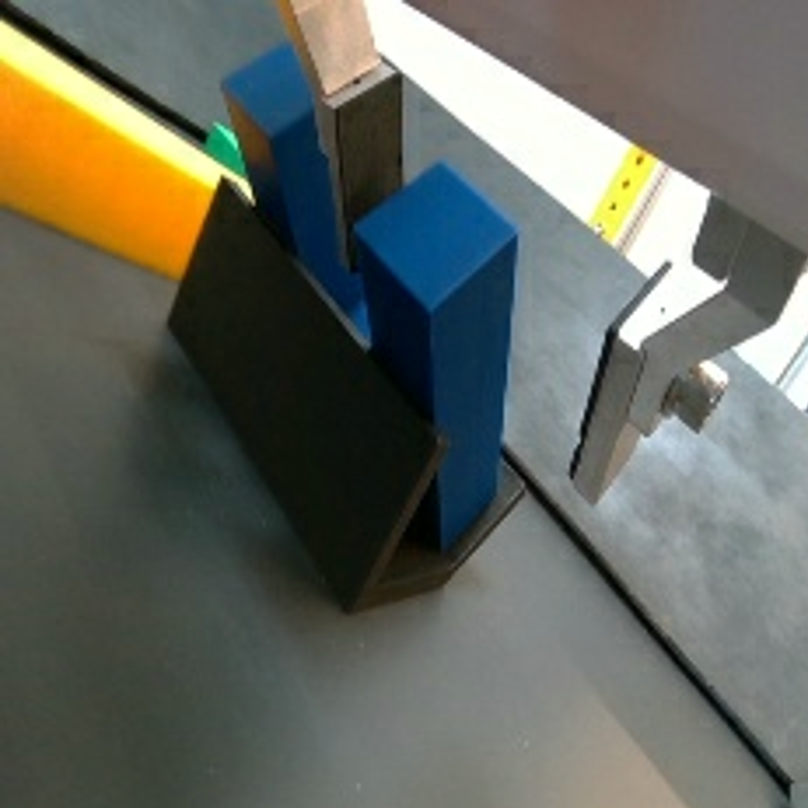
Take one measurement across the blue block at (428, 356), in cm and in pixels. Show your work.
Real size ≈ 3.7 cm
Endpoints: (379, 356), (505, 356)
Apparent size = 505 - 379 = 126 px
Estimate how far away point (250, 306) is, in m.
0.186
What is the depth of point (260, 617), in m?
0.138
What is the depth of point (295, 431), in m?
0.174
